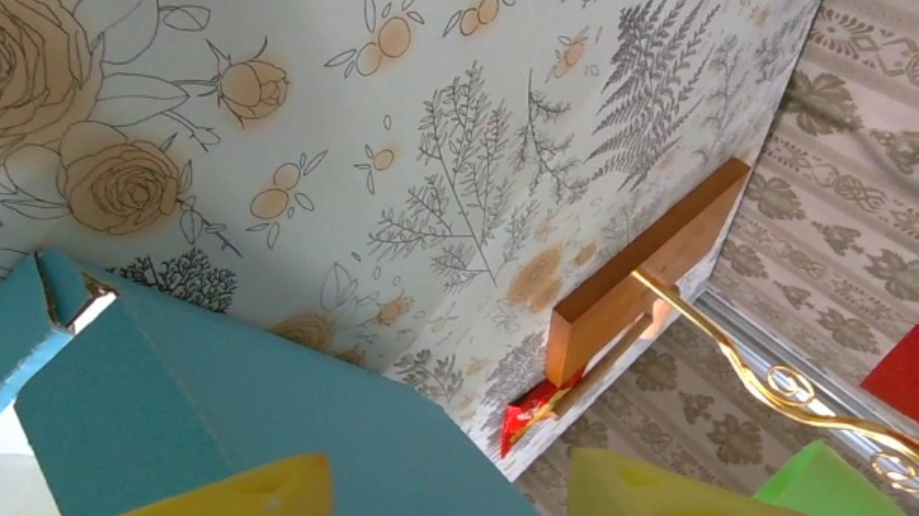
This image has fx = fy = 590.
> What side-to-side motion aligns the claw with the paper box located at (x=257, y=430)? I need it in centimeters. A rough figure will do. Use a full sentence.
Measured left/right from the fingertips, the paper box located at (x=257, y=430) sits 5 cm to the left.
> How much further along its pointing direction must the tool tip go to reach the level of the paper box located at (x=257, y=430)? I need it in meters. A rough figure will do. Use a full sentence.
In the gripper's forward direction, the gap from the tips to the paper box located at (x=257, y=430) measures 0.04 m.
